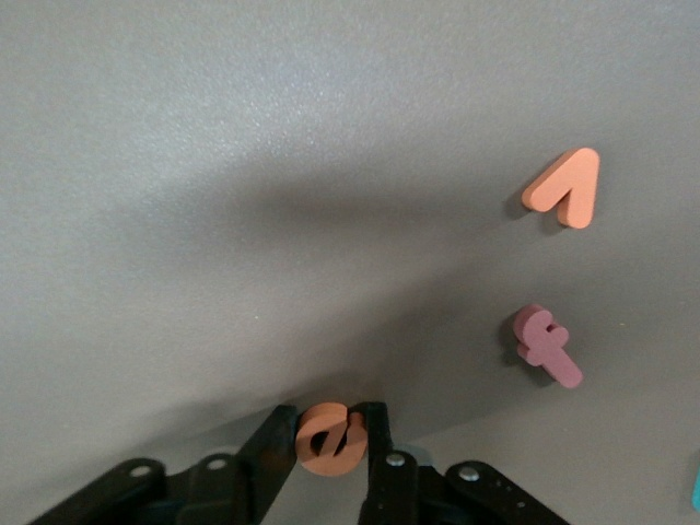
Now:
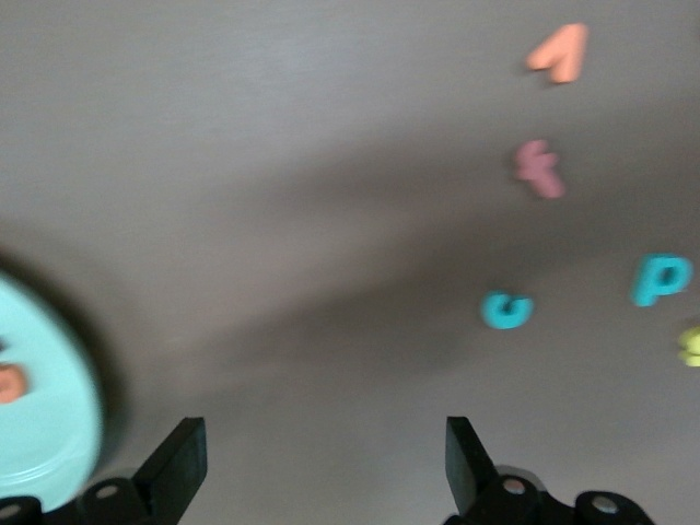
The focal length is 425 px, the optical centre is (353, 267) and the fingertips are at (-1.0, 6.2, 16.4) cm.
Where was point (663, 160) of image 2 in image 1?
out of view
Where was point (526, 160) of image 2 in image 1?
[528, 340]
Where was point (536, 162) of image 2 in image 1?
[543, 340]
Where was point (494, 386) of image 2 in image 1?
out of view
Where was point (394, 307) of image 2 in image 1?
out of view
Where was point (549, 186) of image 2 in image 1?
[563, 375]
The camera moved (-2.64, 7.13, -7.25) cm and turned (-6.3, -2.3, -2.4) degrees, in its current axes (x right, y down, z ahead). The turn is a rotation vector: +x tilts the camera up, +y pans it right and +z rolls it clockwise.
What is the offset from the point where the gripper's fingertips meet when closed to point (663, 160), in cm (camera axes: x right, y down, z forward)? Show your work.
Match in image 1: out of view, so can't triangulate
Estimated depth ~ 22.7 cm
Right of the camera ~ 16.8 cm
Down from the camera ~ -5.8 cm
Offset = (right, down, depth) - fingertips = (16.8, -5.8, 22.7) - (-1.0, 6.2, 16.4) = (17.8, -12.0, 6.3) cm
Between the fingers? no
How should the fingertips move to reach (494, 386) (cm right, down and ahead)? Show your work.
Match in image 1: out of view, so can't triangulate
Estimated depth ~ 27.3 cm
Right of the camera = (x - centre x) * depth / focal length = (494 - 353) * 27.3 / 425 = 9.1 cm
Down from the camera = (y - centre y) * depth / focal length = (386 - 267) * 27.3 / 425 = 7.6 cm
Offset = (right, down, depth) - fingertips = (9.1, 7.6, 27.3) - (-1.0, 6.2, 16.4) = (10.1, 1.4, 10.9) cm
Between the fingers? no
